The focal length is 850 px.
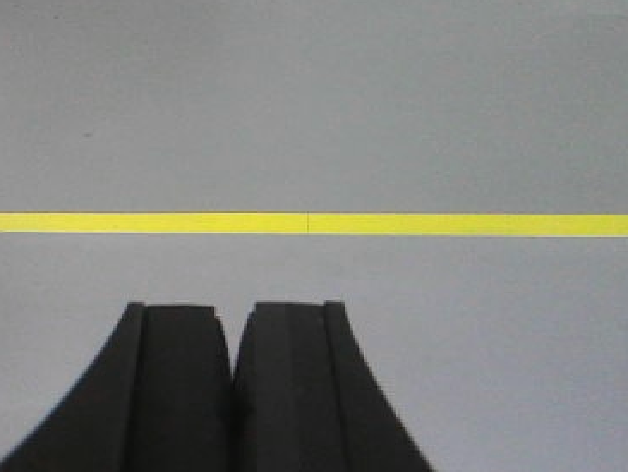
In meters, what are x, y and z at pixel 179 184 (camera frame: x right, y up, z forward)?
(-0.246, 0.093, 1.539)

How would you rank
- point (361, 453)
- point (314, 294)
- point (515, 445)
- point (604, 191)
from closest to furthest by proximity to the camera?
point (361, 453) < point (515, 445) < point (314, 294) < point (604, 191)

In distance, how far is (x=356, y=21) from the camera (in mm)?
2010

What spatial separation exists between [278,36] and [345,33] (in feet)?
0.51

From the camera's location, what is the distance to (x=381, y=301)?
51.95 inches

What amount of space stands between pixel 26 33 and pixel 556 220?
1306 millimetres

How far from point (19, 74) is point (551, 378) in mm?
1290

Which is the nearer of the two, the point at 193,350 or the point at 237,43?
the point at 193,350

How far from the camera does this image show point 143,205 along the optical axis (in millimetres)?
1496

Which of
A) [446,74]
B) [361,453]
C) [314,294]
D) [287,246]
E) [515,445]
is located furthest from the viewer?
[446,74]

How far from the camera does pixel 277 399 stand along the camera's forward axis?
110mm

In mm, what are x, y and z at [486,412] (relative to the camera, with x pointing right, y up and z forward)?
(222, -228, 1171)

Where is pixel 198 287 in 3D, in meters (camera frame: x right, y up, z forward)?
(-0.182, -0.081, 1.337)

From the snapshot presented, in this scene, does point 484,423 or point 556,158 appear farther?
point 556,158

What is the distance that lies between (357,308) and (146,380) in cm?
118.9

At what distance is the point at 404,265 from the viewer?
4.514 feet

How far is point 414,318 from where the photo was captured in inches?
50.87

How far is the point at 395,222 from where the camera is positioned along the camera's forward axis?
1.46 metres

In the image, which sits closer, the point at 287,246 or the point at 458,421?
the point at 458,421

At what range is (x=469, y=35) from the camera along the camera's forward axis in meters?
1.95

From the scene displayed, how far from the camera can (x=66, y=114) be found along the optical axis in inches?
67.71

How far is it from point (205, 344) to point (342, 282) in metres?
1.22

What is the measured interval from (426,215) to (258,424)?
1385mm
